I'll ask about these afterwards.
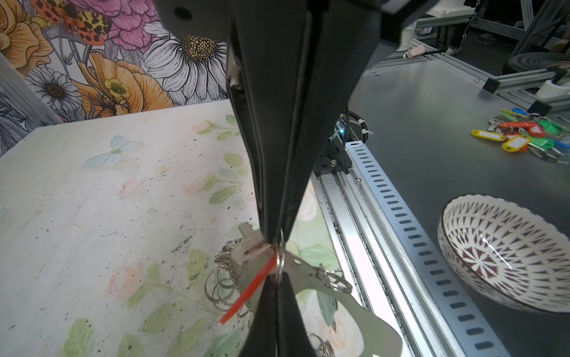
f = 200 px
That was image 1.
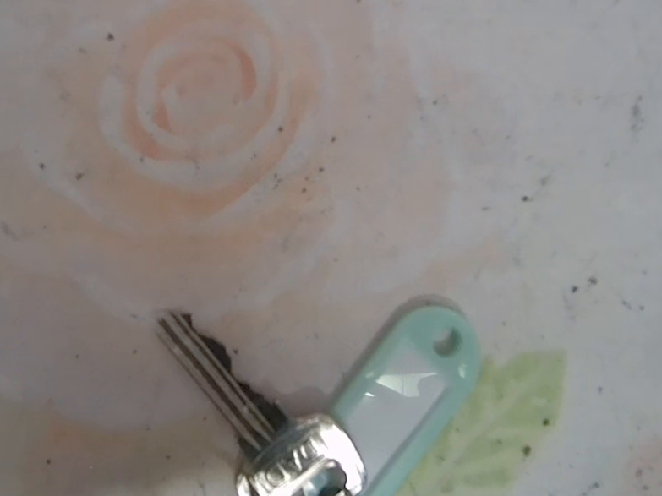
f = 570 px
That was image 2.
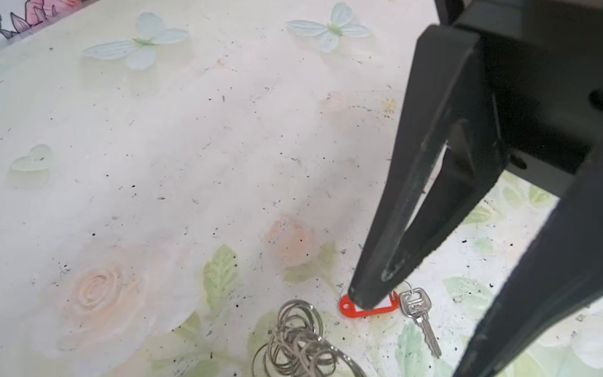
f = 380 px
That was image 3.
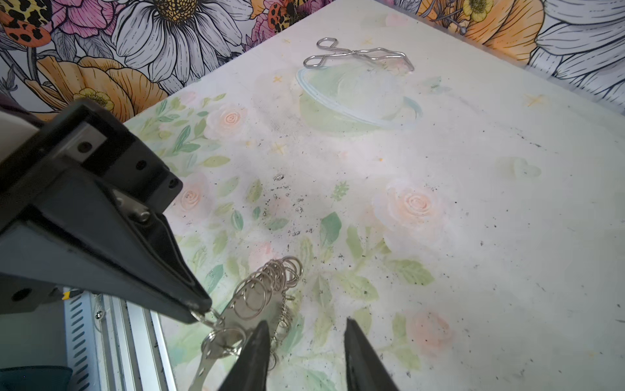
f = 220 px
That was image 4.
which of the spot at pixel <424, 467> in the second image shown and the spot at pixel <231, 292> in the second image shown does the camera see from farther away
The spot at pixel <424, 467> in the second image shown
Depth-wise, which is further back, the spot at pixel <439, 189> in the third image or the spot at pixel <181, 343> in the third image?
The spot at pixel <181, 343> in the third image
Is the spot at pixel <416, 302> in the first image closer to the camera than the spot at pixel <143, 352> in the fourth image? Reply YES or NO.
YES
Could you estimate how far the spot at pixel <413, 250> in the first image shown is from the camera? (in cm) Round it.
26 cm
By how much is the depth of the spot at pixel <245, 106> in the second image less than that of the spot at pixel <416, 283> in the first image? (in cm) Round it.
13 cm
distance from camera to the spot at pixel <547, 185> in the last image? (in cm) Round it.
30 cm
